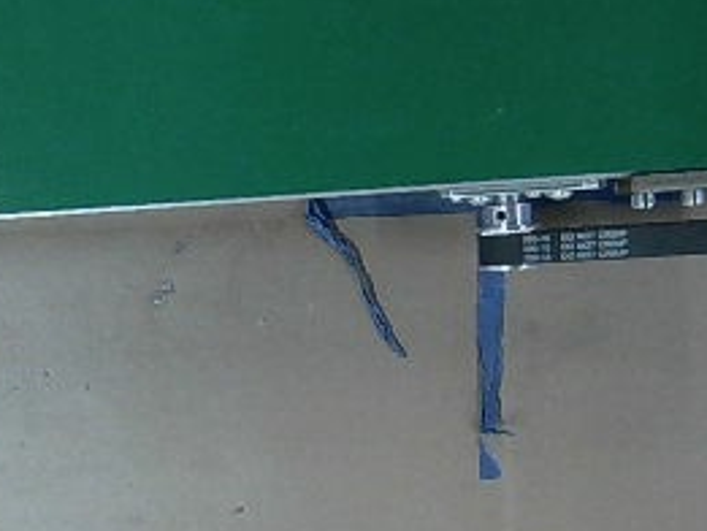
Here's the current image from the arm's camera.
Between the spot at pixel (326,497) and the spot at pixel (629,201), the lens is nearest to the spot at pixel (629,201).
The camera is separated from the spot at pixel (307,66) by thirty-eight centimetres.
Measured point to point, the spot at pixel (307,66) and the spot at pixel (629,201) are eleven centimetres apart.
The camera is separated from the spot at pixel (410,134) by thirty-eight centimetres.
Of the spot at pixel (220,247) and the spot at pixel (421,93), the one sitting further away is the spot at pixel (220,247).
